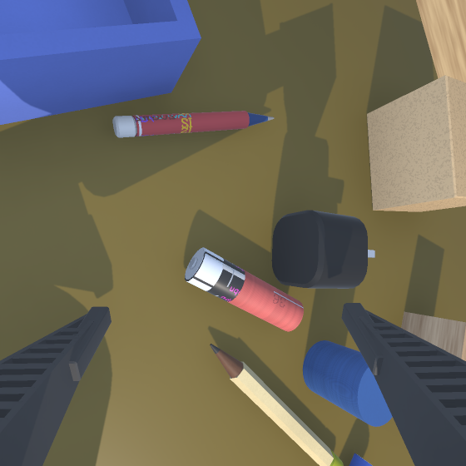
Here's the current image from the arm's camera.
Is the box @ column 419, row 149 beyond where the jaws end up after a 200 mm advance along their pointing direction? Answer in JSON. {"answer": false}
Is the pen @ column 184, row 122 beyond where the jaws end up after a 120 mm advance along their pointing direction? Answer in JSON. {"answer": false}
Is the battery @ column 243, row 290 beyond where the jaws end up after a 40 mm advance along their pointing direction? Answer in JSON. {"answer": false}
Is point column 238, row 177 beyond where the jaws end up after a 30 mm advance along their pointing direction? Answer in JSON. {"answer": true}
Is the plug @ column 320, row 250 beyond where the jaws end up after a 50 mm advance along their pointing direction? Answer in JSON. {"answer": false}
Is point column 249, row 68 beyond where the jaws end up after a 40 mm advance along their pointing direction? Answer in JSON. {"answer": true}
